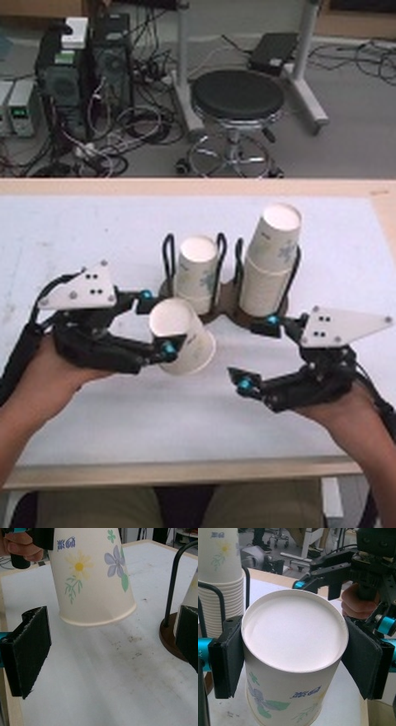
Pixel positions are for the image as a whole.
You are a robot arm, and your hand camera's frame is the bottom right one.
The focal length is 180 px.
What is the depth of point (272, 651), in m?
0.085
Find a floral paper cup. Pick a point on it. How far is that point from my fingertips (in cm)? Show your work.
Where the fingertips would meet: pixel (291, 638), depth: about 11.4 cm
Floral paper cup: pixel (293, 660), depth: about 8.3 cm
Forward = object depth - fingertip depth = 8.3 - 11.4 = -3.1 cm
Right of the fingertips: about -0.2 cm
Down from the fingertips: about 0.8 cm
Distance = sqrt(forward^2 + right^2 + down^2) = sqrt((-3.1)^2 + (-0.2)^2 + 0.8^2) = 3.2 cm
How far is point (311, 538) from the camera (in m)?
2.535
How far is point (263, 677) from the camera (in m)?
0.085
